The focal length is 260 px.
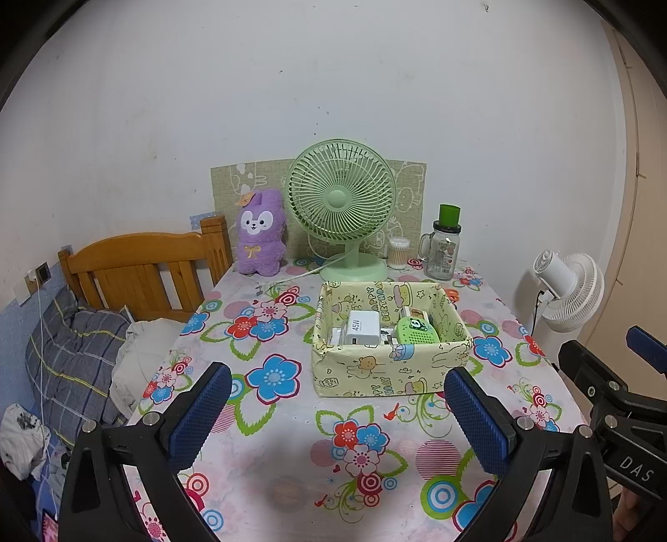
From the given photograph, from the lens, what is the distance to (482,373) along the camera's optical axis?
34.9cm

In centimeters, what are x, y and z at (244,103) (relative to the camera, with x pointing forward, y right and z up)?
(51.4, -24.5, 50.1)

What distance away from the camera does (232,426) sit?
11.14 inches

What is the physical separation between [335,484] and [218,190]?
730 mm

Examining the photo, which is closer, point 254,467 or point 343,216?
point 254,467

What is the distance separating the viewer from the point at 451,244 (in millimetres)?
572

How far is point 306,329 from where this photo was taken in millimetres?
464

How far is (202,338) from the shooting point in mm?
434

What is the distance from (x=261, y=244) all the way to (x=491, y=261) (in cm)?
72.7

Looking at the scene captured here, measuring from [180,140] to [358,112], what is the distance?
0.512m

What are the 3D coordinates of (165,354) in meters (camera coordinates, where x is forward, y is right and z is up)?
(0.468, -0.382, -0.140)

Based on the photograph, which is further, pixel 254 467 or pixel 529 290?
pixel 529 290

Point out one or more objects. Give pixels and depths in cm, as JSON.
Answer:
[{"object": "wooden headboard", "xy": [138, 271], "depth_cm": 71.3}, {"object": "yellow cartoon-print box", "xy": [387, 370], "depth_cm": 29.2}, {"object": "small orange-and-white box", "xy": [415, 313], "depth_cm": 40.4}, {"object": "purple plush rabbit", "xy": [261, 233], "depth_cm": 60.6}, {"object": "green desk fan", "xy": [343, 208], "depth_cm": 46.0}, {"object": "cotton-swab jar", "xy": [399, 252], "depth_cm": 65.4}]

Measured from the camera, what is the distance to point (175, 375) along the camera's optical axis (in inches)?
13.68

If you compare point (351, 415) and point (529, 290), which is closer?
point (351, 415)

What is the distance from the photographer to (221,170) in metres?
0.609

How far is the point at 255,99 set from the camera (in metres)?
0.510

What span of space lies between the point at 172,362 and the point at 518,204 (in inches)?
39.73
